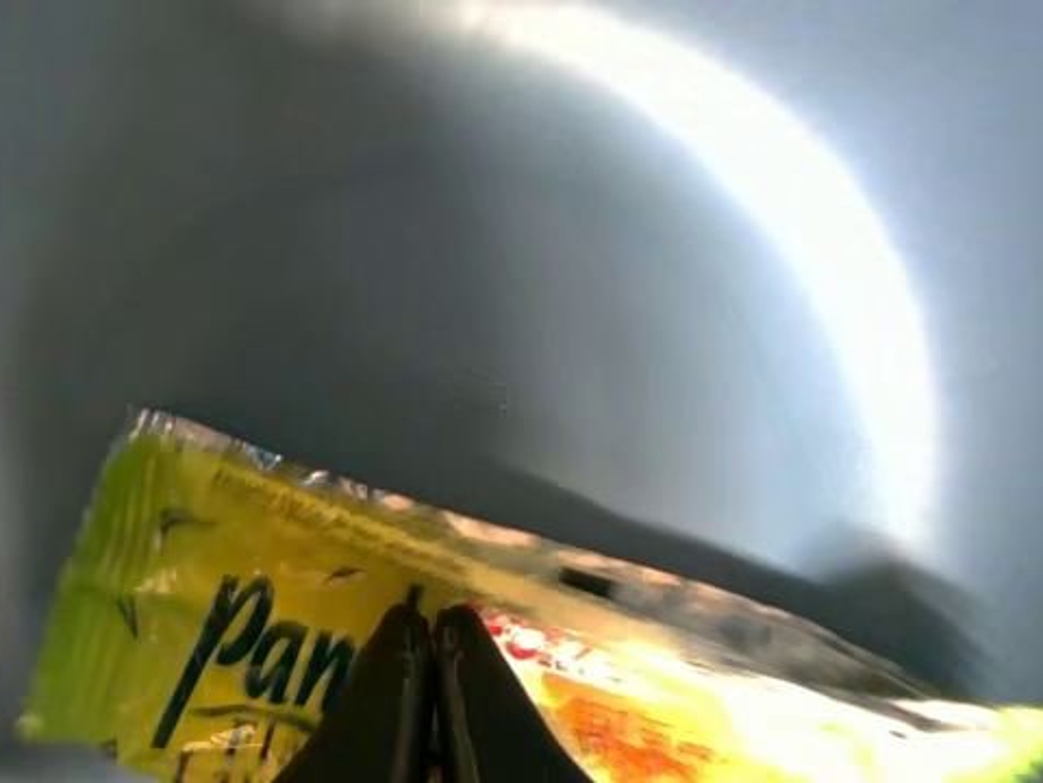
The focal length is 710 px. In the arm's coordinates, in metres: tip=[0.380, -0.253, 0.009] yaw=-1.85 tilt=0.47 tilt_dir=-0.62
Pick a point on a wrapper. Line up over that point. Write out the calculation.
Wrapper: pixel (246, 631)
Spot straight below the gripper: (403, 610)
Gap right in the image ~ -0.023 m
Gap up in the image ~ 0.000 m
Image right, in the arm's axes = (cos(yaw), sin(yaw)) = (cos(-1.85), sin(-1.85)) = (-0.276, -0.961)
Image up, in the arm's axes = (-sin(yaw), cos(yaw)) = (0.961, -0.276)
Move = gap right * image right + gap up * image up = -0.023 * (-0.276, -0.961) + 0.000 * (0.961, -0.276) = (0.006, 0.022) m
New position = tip + move = (0.380, -0.253) + (0.006, 0.022) = (0.386, -0.231) m
Length of the move = sqrt(0.006**2 + 0.022**2) = 0.023 m
Lined up already (within 0.02 m)? 0.023 >= 0.02, so no
